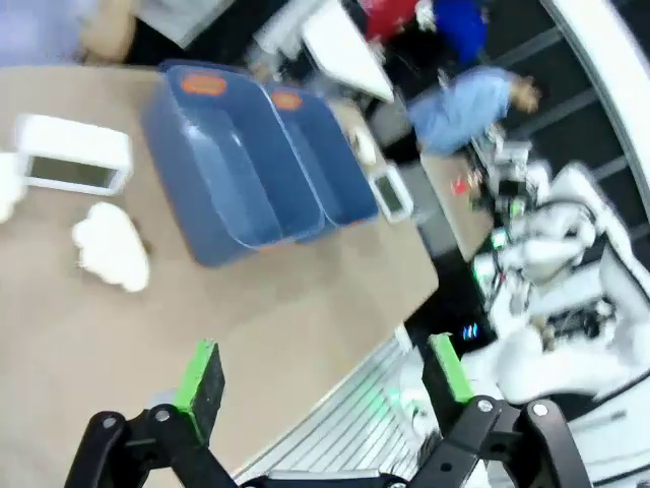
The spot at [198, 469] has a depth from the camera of 7.8 cm.
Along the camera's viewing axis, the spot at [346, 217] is 76.5 cm out.
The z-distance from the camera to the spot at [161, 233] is 44.3 cm.
